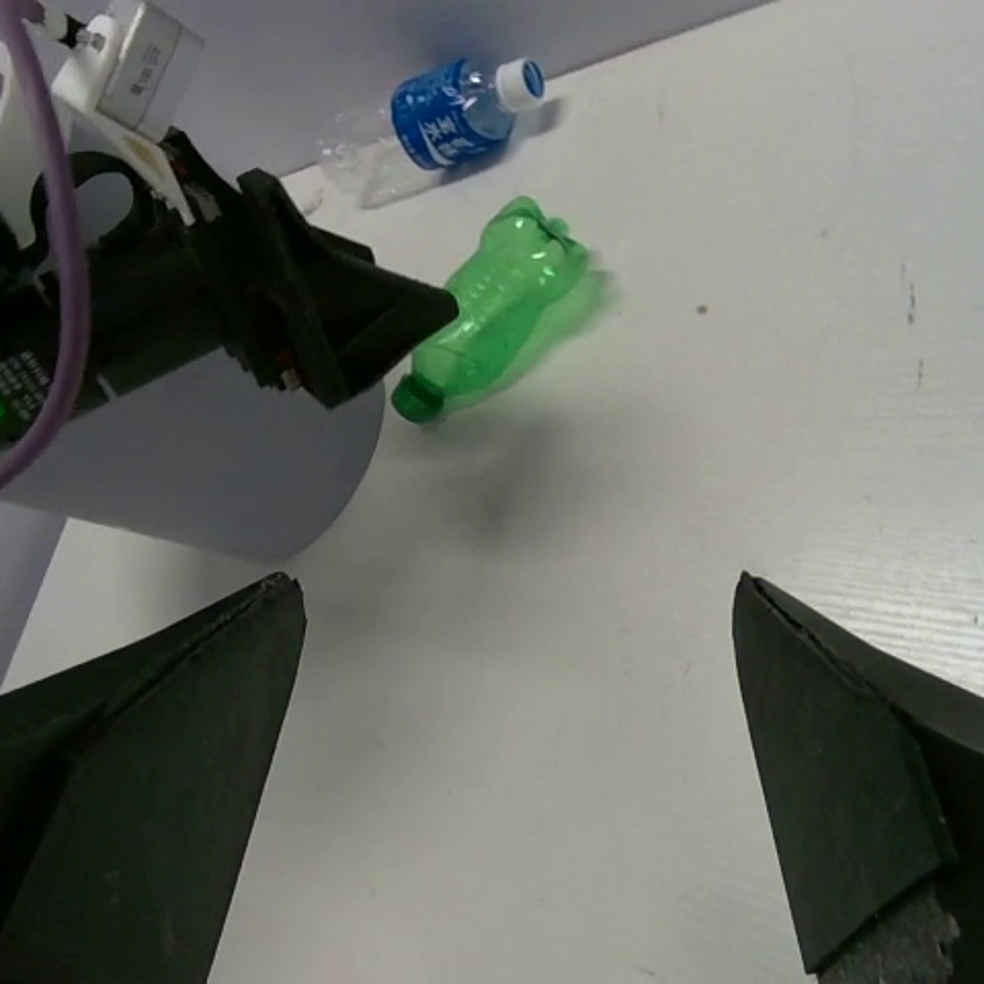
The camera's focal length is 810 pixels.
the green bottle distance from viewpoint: 17.8 inches.
